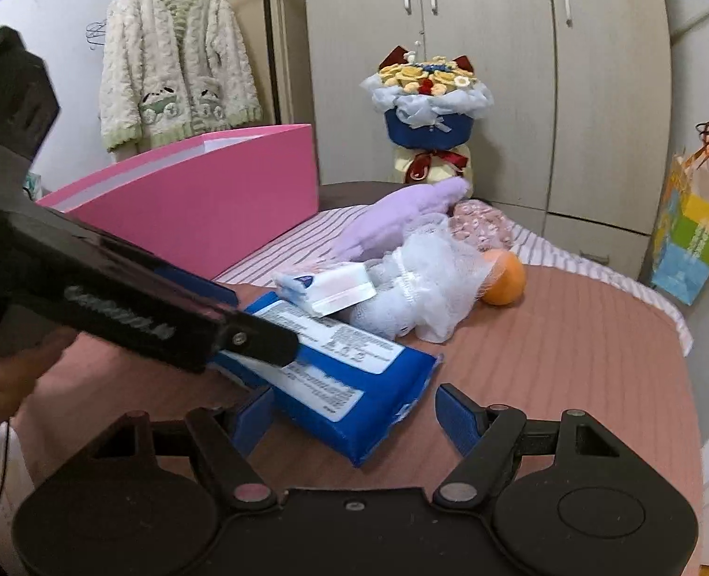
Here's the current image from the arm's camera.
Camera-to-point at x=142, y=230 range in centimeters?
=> 22.1 centimeters.
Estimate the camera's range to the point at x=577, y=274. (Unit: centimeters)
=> 28.1 centimeters.
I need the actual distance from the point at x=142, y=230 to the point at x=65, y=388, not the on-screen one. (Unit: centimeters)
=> 13.2 centimeters.
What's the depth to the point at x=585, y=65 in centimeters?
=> 60.9 centimeters.
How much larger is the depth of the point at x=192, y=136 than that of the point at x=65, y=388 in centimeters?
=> 77.2 centimeters.
